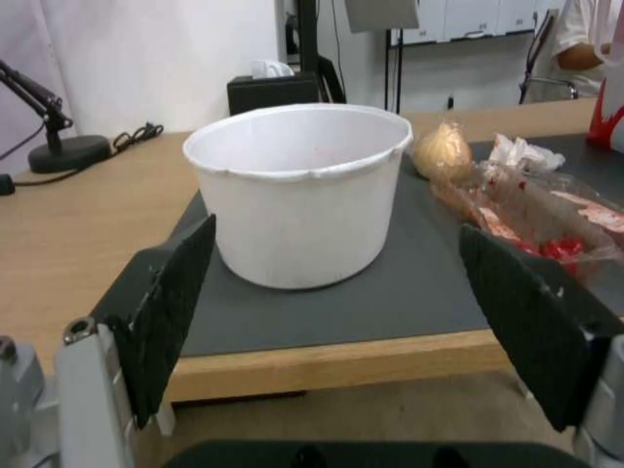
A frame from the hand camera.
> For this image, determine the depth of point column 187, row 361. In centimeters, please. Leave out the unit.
24.5
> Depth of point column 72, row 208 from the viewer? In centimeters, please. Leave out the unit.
48.9
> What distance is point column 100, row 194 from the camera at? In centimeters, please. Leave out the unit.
52.3
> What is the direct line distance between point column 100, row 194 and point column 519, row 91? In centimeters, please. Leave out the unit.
350.3
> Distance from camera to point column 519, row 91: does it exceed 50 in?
yes
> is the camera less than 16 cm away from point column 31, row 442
yes
